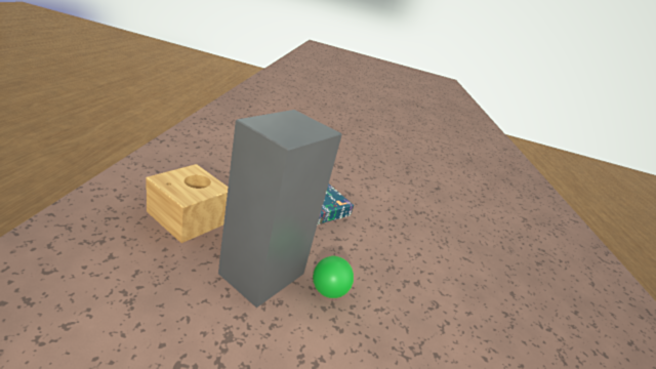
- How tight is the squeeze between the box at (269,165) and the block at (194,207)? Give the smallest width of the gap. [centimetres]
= 5.6
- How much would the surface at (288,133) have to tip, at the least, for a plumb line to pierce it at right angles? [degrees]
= 0
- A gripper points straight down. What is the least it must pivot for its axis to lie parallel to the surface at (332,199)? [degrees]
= 90
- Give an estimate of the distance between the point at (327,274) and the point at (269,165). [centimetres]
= 12.7
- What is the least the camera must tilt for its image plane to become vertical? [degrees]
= 29
